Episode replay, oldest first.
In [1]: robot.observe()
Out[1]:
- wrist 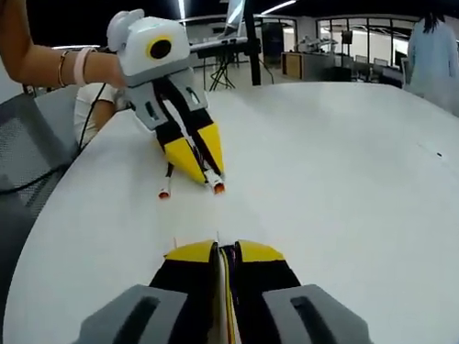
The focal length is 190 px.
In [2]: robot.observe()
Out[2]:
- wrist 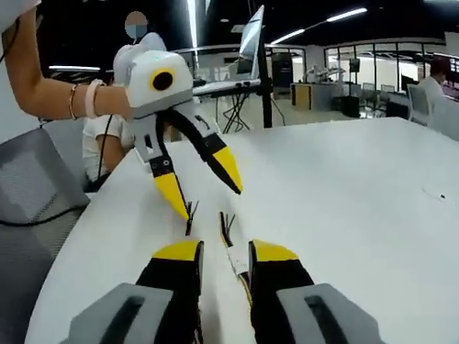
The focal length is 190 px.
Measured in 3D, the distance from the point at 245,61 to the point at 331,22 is 518.3 centimetres.
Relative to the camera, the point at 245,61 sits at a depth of 61.2 centimetres.
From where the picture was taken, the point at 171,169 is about 18.4 centimetres away.
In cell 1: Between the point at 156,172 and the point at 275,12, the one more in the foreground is the point at 156,172.
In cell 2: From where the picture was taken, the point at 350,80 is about 392.6 centimetres away.
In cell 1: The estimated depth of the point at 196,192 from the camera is 18.4 centimetres.
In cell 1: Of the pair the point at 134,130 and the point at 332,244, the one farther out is the point at 134,130.
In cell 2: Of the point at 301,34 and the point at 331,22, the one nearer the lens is the point at 331,22.
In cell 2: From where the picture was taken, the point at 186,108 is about 21.7 centimetres away.
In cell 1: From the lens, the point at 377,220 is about 12.6 centimetres away.
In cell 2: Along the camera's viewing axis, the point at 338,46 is 441.9 centimetres out.
